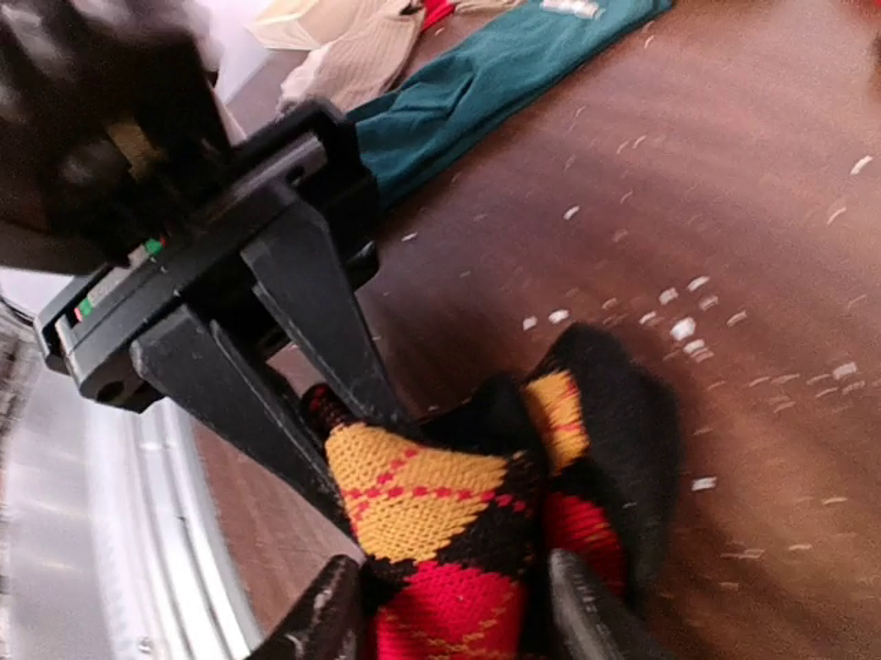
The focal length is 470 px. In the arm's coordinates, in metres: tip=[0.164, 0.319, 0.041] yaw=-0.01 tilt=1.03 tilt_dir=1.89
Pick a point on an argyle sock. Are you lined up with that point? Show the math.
Argyle sock: at (442, 519)
Spot straight below the gripper: (455, 578)
Gap right in the image ≈ 0.008 m, ignoring height (the point only appears left of the landing spot because of the viewpoint)
Gap up in the image ≈ 0.011 m
Image right, in the arm's axes = (cos(yaw), sin(yaw)) = (cos(-0.01), sin(-0.01)) = (1.000, -0.010)
Image up, in the arm's axes = (-sin(yaw), cos(yaw)) = (0.010, 1.000)
Move = gap right · image right + gap up · image up = 0.008 · (1.000, -0.010) + 0.011 · (0.010, 1.000) = (0.008, 0.011) m
New position = tip + move = (0.164, 0.319) + (0.008, 0.011) = (0.172, 0.330) m
Length of the move = √(0.008² + 0.011²) = 0.014 m
Lined up (within 0.02 m)? 0.014 < 0.02, so yes
